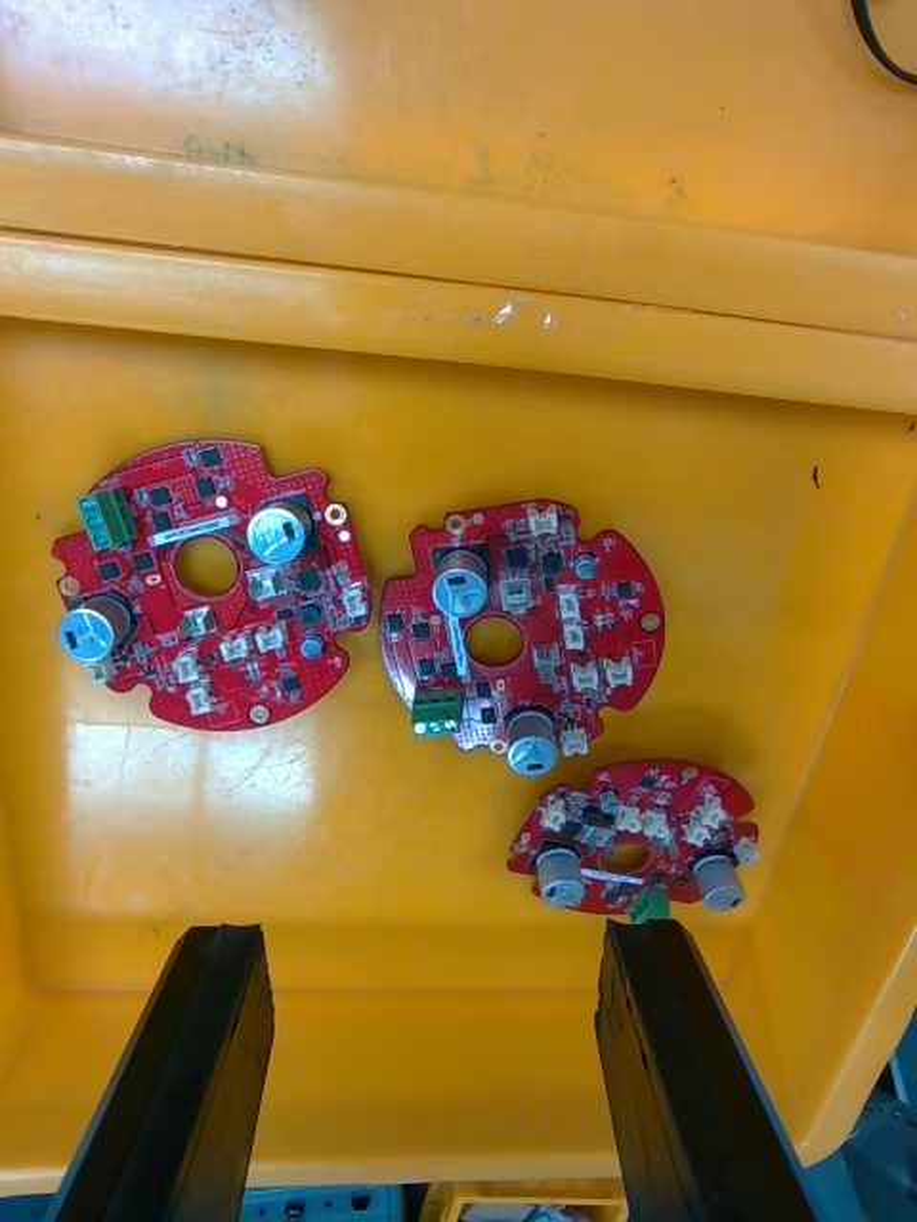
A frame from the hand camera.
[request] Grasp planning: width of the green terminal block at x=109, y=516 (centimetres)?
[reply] 1.3 cm
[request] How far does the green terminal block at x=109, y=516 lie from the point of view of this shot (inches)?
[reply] 8.5 in
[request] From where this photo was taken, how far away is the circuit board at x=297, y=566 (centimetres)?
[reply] 22.8 cm
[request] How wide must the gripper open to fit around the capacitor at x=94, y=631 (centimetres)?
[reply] 2.1 cm
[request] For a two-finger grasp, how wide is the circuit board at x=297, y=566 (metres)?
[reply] 0.094 m
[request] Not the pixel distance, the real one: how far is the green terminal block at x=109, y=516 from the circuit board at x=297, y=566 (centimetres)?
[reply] 5.5 cm
